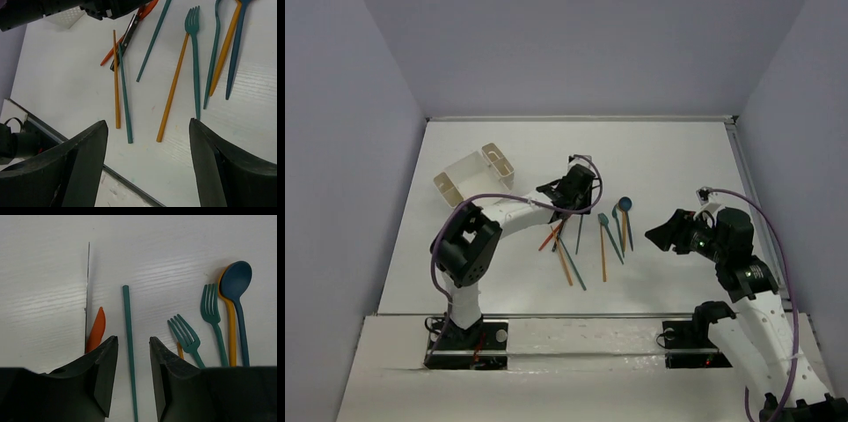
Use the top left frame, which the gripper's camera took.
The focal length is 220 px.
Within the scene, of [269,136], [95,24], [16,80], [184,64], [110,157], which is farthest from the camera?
[16,80]

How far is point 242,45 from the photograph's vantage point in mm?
282

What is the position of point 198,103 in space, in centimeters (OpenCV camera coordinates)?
(8.7, 0.0, 31.6)

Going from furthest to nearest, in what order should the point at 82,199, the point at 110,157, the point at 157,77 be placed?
1. the point at 110,157
2. the point at 157,77
3. the point at 82,199

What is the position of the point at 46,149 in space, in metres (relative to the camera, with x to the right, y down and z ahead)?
(-0.228, 0.114, 0.578)

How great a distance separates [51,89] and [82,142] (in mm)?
545

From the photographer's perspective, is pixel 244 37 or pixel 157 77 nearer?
pixel 244 37

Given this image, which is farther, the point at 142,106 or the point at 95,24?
the point at 95,24

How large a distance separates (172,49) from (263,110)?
0.167 m

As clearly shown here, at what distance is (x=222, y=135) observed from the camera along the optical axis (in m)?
0.292

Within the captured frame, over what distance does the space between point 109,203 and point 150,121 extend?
0.181 meters

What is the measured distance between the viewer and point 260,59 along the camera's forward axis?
0.874ft

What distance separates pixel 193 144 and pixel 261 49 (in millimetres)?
203

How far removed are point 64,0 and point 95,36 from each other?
247 millimetres

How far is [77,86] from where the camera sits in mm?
527

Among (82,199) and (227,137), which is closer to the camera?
(82,199)

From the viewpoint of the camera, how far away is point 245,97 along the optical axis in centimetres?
27.6

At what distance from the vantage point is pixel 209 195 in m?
0.096

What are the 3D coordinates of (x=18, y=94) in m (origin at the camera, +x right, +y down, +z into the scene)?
(-0.381, -0.030, 0.741)

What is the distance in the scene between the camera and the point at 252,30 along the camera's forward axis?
0.902 ft

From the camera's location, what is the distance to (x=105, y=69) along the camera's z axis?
46.4 centimetres

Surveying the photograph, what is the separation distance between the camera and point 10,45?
0.763 m

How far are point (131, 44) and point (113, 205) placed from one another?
30.0 cm
